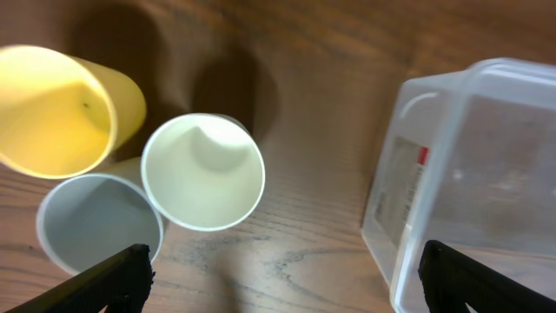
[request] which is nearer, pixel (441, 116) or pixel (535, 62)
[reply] pixel (441, 116)
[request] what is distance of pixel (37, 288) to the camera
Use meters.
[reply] 0.278
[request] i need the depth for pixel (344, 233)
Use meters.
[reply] 0.292
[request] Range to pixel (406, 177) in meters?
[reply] 0.208
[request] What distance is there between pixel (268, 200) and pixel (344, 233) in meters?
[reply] 0.088
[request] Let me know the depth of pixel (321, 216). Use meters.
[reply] 0.285
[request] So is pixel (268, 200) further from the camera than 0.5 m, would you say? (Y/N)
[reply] N
